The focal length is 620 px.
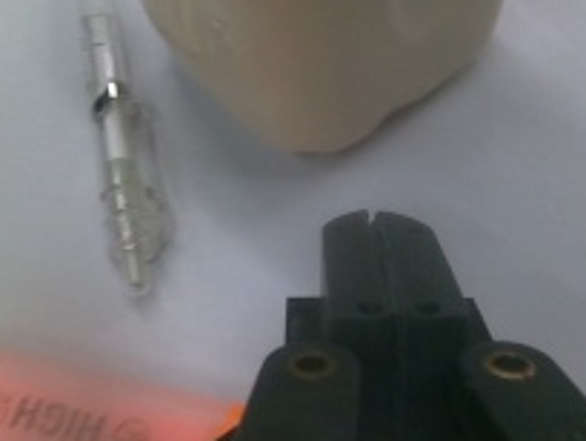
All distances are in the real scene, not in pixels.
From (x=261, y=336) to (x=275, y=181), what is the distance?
43mm

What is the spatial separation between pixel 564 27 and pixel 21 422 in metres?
0.176

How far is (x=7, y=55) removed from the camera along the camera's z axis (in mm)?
202

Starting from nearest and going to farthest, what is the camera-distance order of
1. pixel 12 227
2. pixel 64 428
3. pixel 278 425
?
pixel 278 425 < pixel 64 428 < pixel 12 227

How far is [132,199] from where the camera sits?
16.0 centimetres

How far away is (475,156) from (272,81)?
0.194ft

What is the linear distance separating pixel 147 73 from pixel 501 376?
0.505 ft

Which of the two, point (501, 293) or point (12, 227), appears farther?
point (12, 227)

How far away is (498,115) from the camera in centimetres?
16.7

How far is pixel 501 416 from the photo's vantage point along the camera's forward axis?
6.1 cm

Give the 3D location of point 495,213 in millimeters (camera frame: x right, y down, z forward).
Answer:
(51, -2, 152)

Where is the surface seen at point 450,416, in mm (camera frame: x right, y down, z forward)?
(19, 23, 73)

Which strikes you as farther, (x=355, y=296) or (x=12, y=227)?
(x=12, y=227)

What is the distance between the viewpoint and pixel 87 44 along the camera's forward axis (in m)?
0.196

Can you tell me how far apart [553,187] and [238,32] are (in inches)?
3.40

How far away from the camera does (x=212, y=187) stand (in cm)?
16.6

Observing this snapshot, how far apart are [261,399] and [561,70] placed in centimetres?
14.8

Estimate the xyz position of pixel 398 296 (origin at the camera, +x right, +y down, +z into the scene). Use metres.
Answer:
(0.014, 0.010, 0.079)

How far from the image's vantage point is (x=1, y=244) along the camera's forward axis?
16.5cm

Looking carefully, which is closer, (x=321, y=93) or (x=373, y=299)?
(x=373, y=299)

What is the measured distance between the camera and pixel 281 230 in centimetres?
15.7

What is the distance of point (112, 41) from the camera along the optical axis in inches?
7.60

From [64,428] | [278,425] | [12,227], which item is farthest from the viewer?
[12,227]
